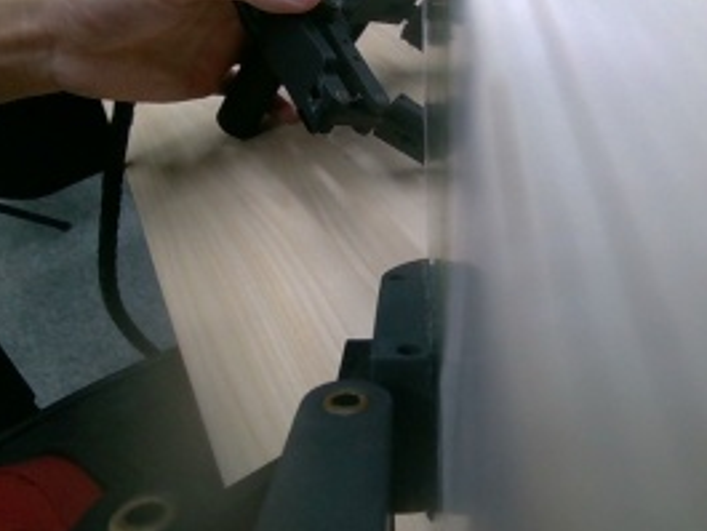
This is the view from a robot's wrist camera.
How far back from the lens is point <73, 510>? 27.5 cm
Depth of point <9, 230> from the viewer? 165.6 cm
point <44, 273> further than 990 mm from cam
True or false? true
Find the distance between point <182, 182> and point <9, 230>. 154.5 cm
